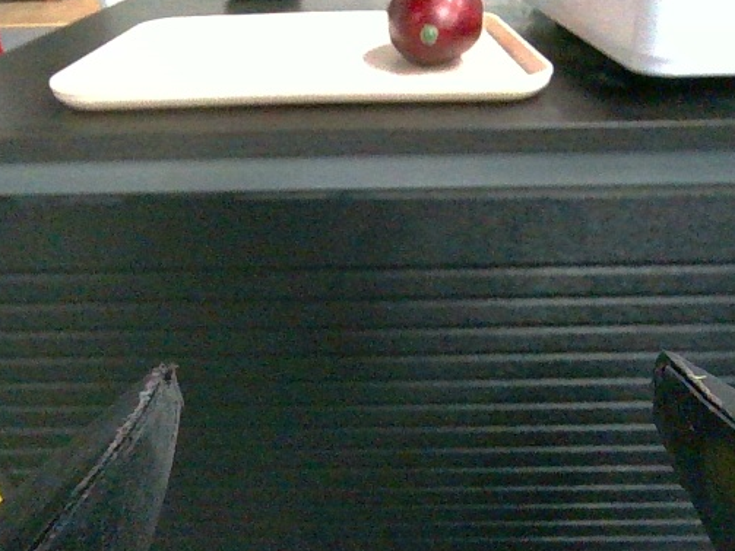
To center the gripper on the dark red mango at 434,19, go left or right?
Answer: It's right for the dark red mango at 434,19.
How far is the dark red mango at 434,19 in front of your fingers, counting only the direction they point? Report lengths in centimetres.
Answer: About 31.0 cm.
